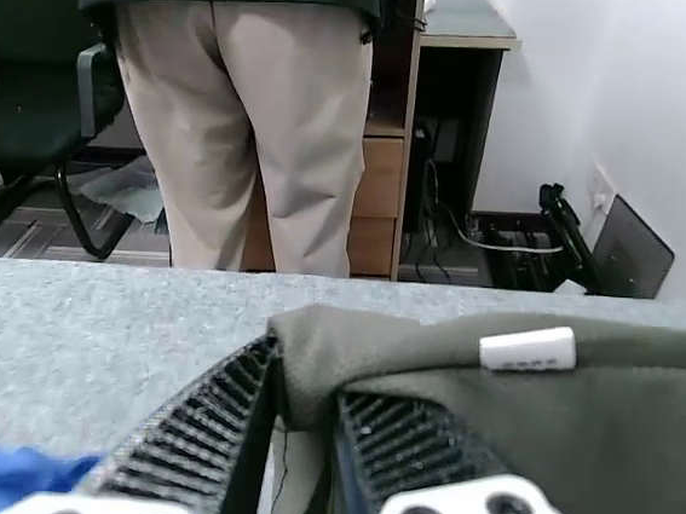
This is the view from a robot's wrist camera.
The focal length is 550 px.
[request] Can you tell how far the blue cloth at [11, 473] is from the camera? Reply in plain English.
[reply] Relative to the camera, the blue cloth at [11, 473] sits at a depth of 367 mm.
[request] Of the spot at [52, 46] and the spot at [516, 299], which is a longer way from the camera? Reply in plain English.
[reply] In terms of distance to the camera, between the spot at [52, 46] and the spot at [516, 299] the larger belongs to the spot at [52, 46].
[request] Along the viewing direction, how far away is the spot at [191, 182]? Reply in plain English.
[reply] The camera is separated from the spot at [191, 182] by 819 mm.
